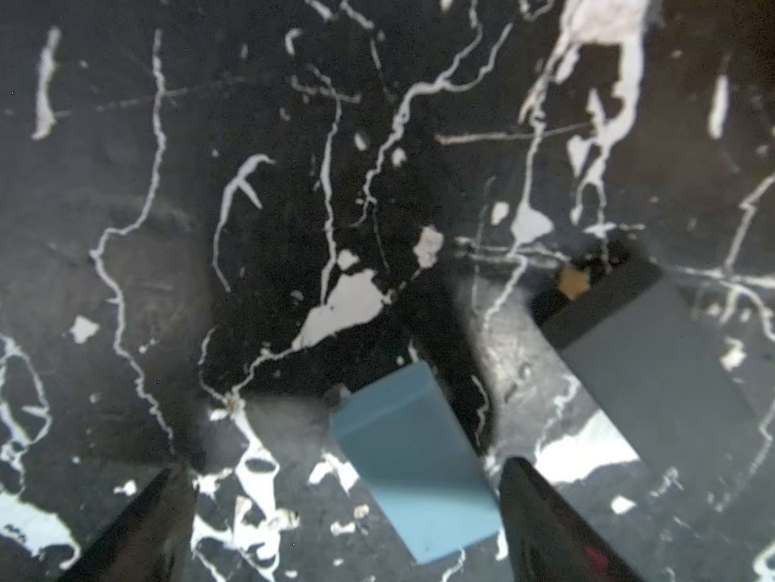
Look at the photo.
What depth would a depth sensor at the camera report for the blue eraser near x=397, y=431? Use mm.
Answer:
I'd estimate 87 mm.
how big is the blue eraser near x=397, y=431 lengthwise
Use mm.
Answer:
Roughly 45 mm at its longest.
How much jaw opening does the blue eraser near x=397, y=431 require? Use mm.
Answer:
Roughly 24 mm.
